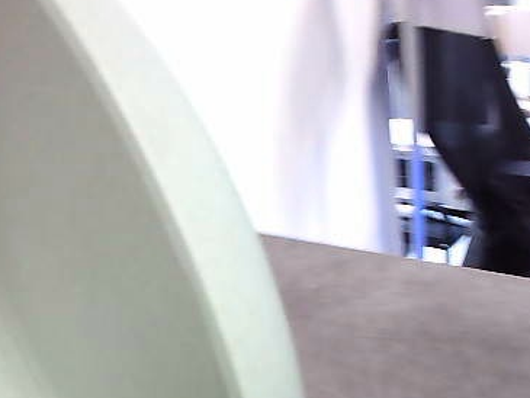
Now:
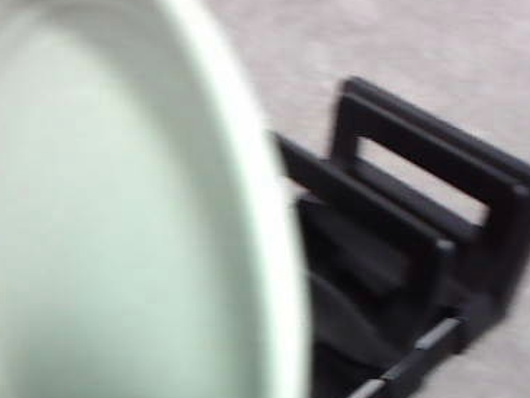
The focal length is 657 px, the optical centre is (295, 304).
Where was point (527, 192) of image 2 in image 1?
out of view
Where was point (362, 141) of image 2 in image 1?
out of view
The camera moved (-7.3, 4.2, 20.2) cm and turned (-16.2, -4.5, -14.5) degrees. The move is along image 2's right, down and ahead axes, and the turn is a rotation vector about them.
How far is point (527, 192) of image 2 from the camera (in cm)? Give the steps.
Same point in image 1: out of view, so can't triangulate
Depth ≈ 26.6 cm
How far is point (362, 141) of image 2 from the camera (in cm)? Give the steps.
Same point in image 1: out of view, so can't triangulate
Depth ≈ 32.5 cm
